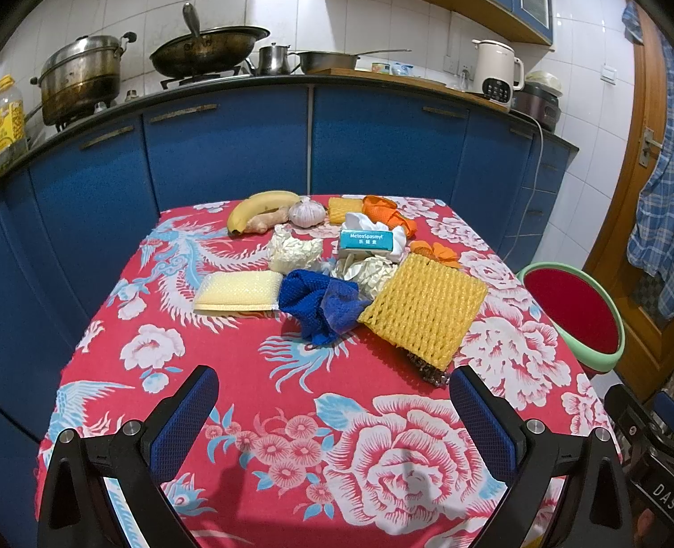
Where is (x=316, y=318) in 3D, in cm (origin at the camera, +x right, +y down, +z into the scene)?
(-1.7, 3.7, 22.4)

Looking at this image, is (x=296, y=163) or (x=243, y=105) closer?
(x=243, y=105)

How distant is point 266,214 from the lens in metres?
0.397

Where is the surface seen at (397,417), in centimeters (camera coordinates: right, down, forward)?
(4.6, 10.7, 18.3)

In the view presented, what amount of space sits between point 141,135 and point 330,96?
1.428ft

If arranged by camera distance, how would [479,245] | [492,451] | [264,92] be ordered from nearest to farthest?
1. [492,451]
2. [479,245]
3. [264,92]

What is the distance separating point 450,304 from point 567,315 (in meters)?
0.453

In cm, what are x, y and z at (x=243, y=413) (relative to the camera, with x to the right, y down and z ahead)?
(-7.0, 10.3, 17.9)

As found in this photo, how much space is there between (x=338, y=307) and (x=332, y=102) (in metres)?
0.529

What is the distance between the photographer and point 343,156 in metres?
0.638

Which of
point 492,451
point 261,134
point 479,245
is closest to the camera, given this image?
point 492,451

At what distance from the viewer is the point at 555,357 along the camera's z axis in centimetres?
22.4

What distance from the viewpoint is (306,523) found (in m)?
0.117

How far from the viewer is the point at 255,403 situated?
0.611 ft

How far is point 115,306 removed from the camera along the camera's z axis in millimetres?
254

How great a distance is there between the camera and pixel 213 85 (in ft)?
1.419

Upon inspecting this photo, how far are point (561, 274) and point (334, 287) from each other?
479 millimetres

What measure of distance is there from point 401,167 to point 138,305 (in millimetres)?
685

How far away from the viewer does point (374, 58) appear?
889 mm

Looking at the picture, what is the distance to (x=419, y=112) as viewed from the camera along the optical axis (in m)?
0.616

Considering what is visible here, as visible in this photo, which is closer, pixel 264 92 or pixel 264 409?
pixel 264 409

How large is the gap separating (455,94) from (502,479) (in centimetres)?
81.4
